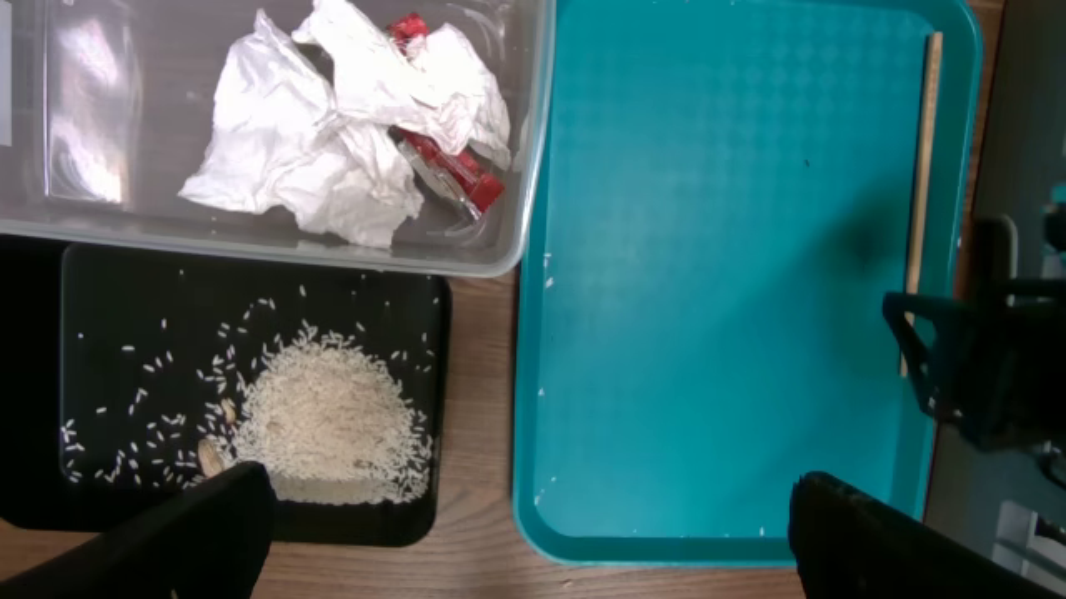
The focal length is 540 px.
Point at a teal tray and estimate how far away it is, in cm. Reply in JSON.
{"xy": [708, 385], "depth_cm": 39.1}
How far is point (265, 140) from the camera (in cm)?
33.8
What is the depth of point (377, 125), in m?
0.319
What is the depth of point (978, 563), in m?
0.063
